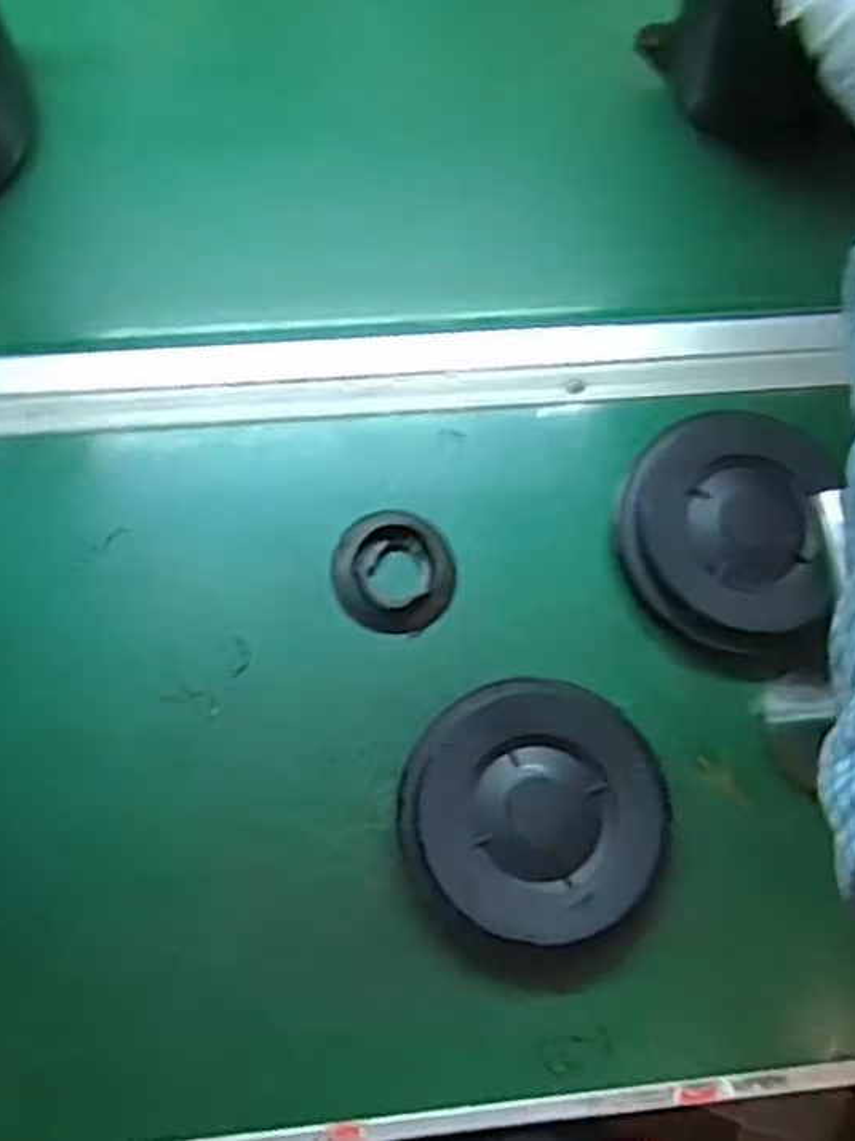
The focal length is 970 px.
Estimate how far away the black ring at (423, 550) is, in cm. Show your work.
Edge pixels: (330, 572), (456, 572)
True size ≈ 6.2 cm
Size in the image = 456 - 330 = 126 px
Depth = focal length × true size / size in the image = 970 × 6.2 / 126 = 47.7 cm
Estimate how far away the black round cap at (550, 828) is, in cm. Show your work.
Edge pixels: (398, 811), (671, 811)
True size ≈ 12.4 cm
Size in the image = 671 - 398 = 273 px
Depth = focal length × true size / size in the image = 970 × 12.4 / 273 = 44.1 cm
